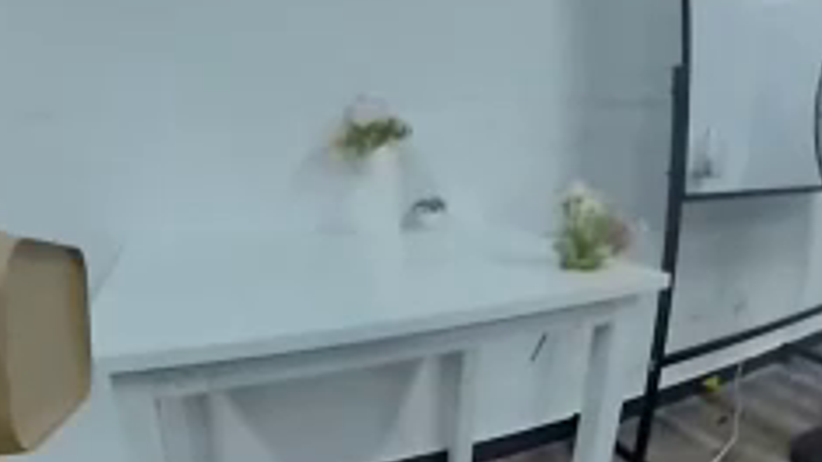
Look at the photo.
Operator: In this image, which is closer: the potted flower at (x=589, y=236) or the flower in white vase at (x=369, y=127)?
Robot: The potted flower is the nearer one.
